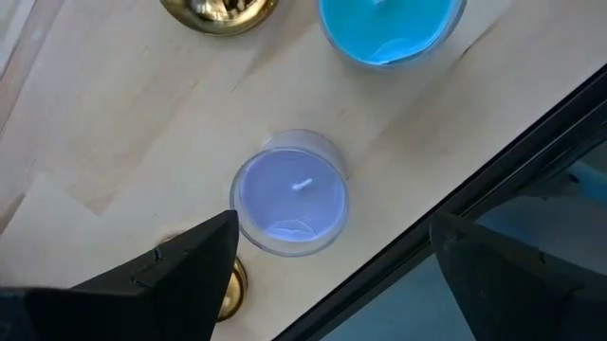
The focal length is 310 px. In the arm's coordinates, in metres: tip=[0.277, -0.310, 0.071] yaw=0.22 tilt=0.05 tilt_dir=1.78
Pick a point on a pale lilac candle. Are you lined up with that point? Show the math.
Pale lilac candle: pixel (290, 206)
Spot straight below the gripper: (328, 197)
Gap right in the picture ~ -0.018 m
Gap up in the picture ~ -0.005 m
Picture right, in the arm's axes = (cos(yaw), sin(yaw)) = (cos(0.22), sin(0.22)) = (0.976, 0.218)
Picture up, in the arm's axes = (-sin(yaw), cos(yaw)) = (-0.218, 0.976)
Move = gap right * picture right + gap up * picture up = -0.018 * (0.976, 0.218) + (-0.005) * (-0.218, 0.976) = (-0.016, -0.009) m
New position = tip + move = (0.277, -0.310) + (-0.016, -0.009) = (0.261, -0.319) m
Length of the move = sqrt((-0.016)**2 + (-0.009)**2) = 0.018 m
Lined up (within 0.02 m)? 0.018 < 0.02, so yes
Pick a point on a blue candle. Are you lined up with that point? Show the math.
Blue candle: pixel (391, 26)
Spot straight below the gripper: (328, 197)
Gap right in the picture ~ 0.021 m
Gap up in the picture ~ 0.068 m
Picture right, in the arm's axes = (cos(yaw), sin(yaw)) = (cos(0.22), sin(0.22)) = (0.976, 0.218)
Picture up, in the arm's axes = (-sin(yaw), cos(yaw)) = (-0.218, 0.976)
Move = gap right * picture right + gap up * picture up = 0.021 * (0.976, 0.218) + 0.068 * (-0.218, 0.976) = (0.006, 0.071) m
New position = tip + move = (0.277, -0.310) + (0.006, 0.071) = (0.283, -0.239) m
Length of the move = sqrt(0.006**2 + 0.071**2) = 0.071 m
Lined up (within 0.02 m)? 0.071 >= 0.02, so no
